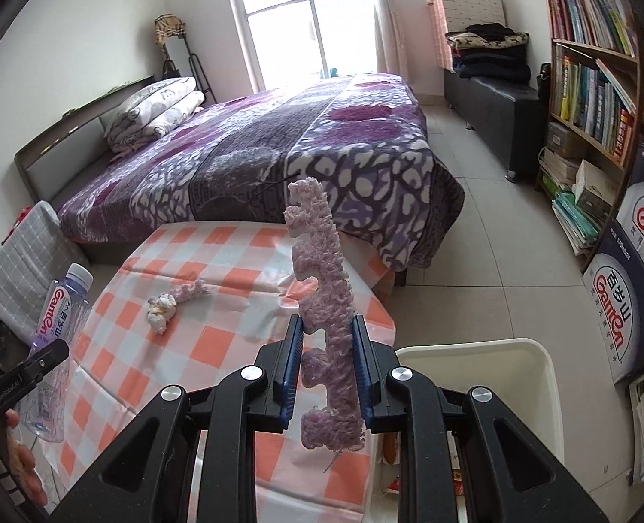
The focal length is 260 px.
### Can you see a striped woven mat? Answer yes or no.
no

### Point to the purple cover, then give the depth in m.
(264, 159), 0.519 metres

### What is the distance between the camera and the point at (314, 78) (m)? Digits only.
2.098

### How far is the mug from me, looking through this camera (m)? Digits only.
not visible

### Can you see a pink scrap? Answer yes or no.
yes

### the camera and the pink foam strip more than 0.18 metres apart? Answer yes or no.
no

